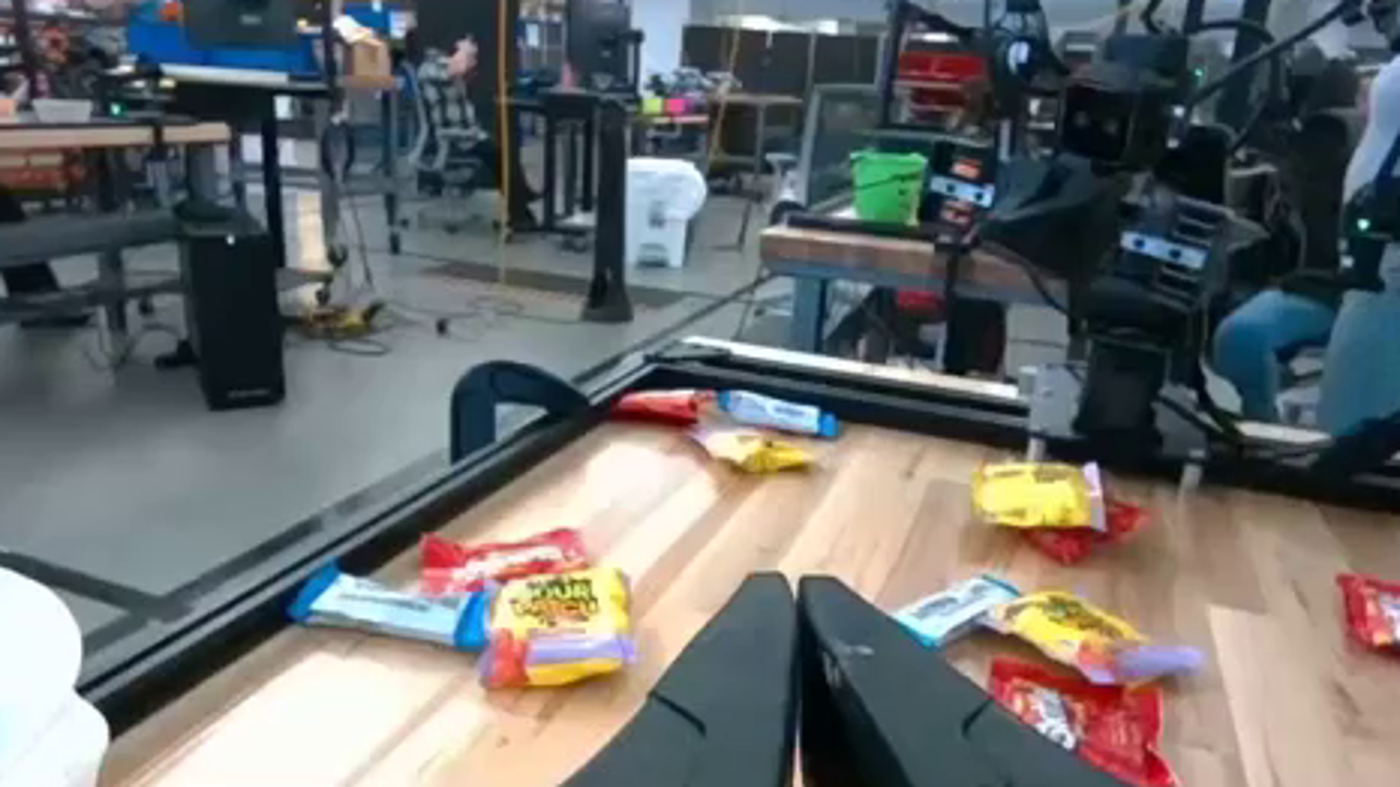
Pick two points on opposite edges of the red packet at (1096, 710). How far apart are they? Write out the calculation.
Physical size ≈ 7.5 cm
Edge pixels: (999, 658), (1158, 744)
Size in the image = √((1158 − 999)² + (744 − 658)²) = 181 px
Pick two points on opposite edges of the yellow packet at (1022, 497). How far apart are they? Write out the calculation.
Physical size ≈ 7.6 cm
Edge pixels: (974, 497), (1104, 497)
Size in the image = 1104 − 974 = 130 px
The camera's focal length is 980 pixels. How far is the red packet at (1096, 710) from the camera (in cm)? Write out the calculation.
Depth = focal length × physical size ÷ size in the image = 980 × 7.5 ÷ 181 = 40.6 cm
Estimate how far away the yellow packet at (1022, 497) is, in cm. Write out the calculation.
Depth = focal length × physical size ÷ size in the image = 980 × 7.6 ÷ 130 = 57.3 cm
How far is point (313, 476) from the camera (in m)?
2.803
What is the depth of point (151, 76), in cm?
381.1
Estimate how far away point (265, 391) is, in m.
3.361
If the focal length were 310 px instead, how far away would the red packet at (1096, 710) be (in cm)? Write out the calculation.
Depth = focal length × physical size ÷ size in the image = 310 × 7.5 ÷ 181 = 12.8 cm
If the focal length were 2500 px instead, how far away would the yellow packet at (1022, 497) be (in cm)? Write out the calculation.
Depth = focal length × physical size ÷ size in the image = 2500 × 7.6 ÷ 130 = 146.2 cm
